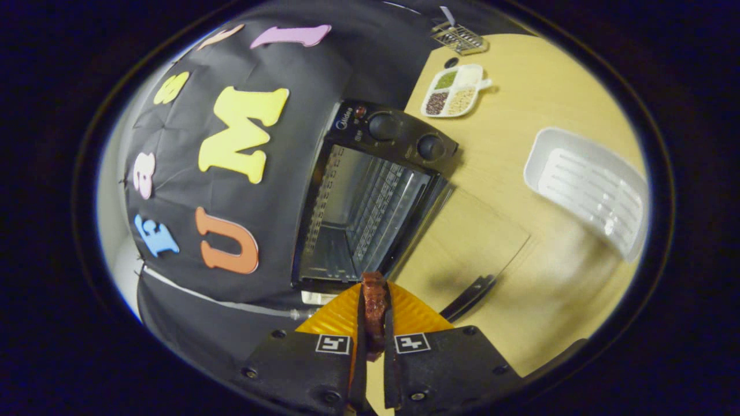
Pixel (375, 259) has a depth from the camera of 0.333 m.
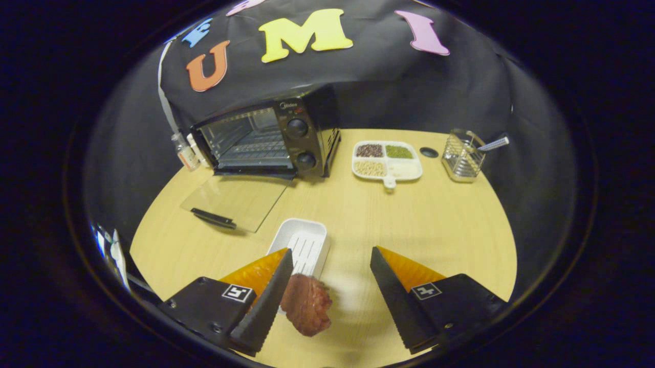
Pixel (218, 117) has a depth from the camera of 0.261 m.
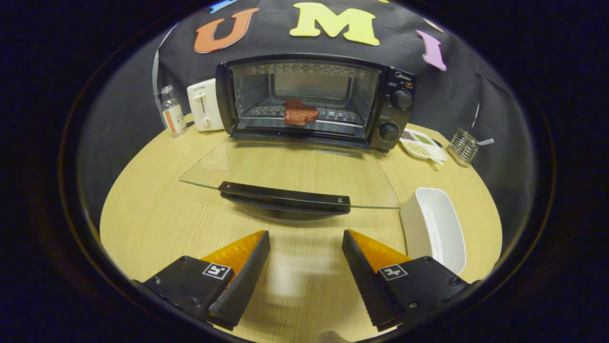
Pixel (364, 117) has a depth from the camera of 0.263 m.
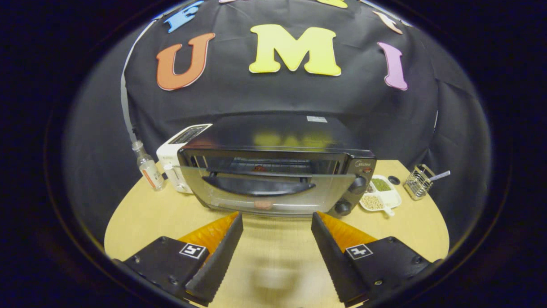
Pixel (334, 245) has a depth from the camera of 0.075 m.
